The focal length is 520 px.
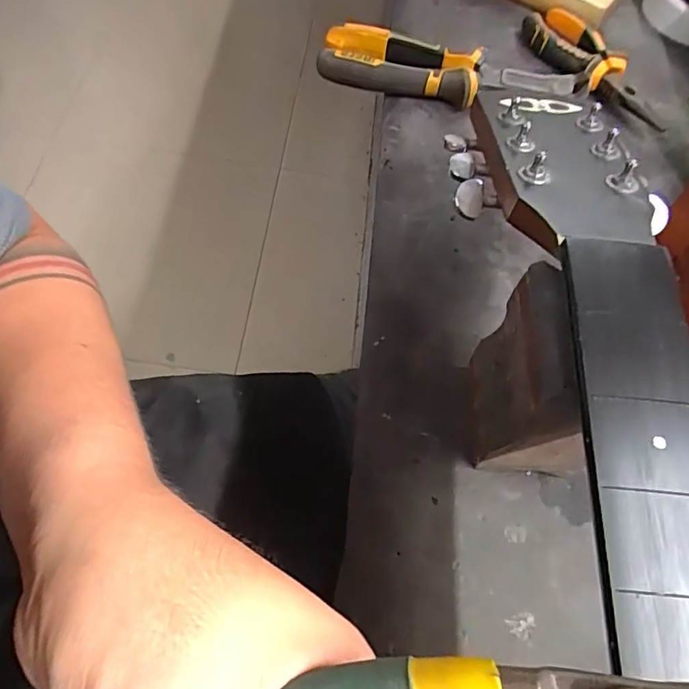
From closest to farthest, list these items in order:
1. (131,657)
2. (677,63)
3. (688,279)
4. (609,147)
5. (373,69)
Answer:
(131,657), (609,147), (688,279), (373,69), (677,63)

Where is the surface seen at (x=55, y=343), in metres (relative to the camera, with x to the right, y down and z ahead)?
(-0.140, -0.001, 0.249)

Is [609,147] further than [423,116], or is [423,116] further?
[423,116]

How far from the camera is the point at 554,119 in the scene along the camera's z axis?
31.7 centimetres

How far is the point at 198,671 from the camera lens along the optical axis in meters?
0.121

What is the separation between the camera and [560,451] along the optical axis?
253 mm

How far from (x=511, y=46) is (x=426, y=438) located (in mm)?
372

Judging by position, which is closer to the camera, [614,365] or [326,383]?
[614,365]

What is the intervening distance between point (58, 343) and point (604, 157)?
293mm

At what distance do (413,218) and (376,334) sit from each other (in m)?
0.095

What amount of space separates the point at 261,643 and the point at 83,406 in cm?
11.7

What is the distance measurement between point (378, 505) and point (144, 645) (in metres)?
0.175

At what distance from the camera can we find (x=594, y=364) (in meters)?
0.244

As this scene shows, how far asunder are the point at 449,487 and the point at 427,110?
29.8 centimetres

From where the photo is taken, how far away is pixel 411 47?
0.427 metres

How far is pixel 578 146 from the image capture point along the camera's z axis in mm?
289

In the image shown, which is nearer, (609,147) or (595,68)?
(609,147)

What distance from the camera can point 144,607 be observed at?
0.127m

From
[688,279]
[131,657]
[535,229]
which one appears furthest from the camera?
[688,279]

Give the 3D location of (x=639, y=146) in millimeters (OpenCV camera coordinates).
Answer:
(232, -156, 421)

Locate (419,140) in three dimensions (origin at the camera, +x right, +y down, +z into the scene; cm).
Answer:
(5.7, -15.4, 39.9)

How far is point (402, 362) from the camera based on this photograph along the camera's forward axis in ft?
1.040

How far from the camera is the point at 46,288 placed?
0.929 ft
